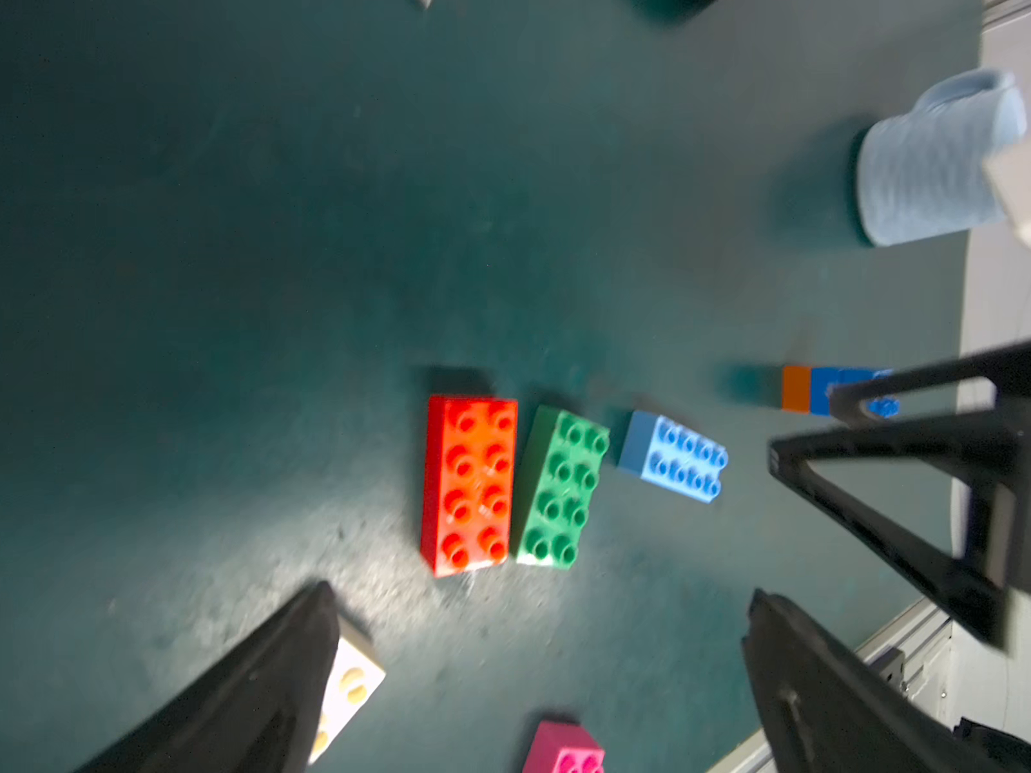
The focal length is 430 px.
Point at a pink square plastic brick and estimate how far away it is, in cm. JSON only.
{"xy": [564, 747], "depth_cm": 20.3}
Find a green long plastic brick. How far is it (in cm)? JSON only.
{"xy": [568, 444], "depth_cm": 19.0}
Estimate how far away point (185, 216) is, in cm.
13.2
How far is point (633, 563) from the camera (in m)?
0.247
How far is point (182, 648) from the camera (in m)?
0.138
